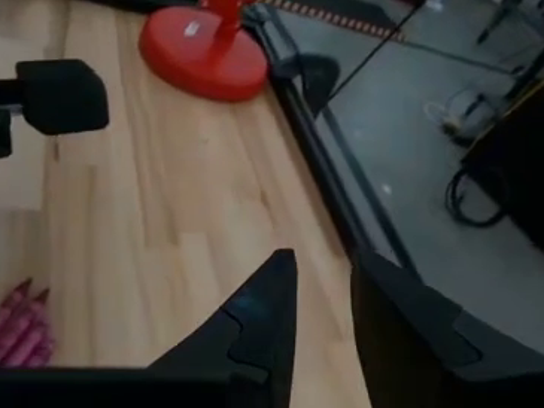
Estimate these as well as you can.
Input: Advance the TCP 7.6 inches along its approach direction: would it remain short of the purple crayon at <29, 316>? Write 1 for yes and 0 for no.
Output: 0
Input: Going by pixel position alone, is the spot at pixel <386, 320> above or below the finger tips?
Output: below
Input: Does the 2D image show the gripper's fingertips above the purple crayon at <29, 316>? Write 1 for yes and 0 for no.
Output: 1
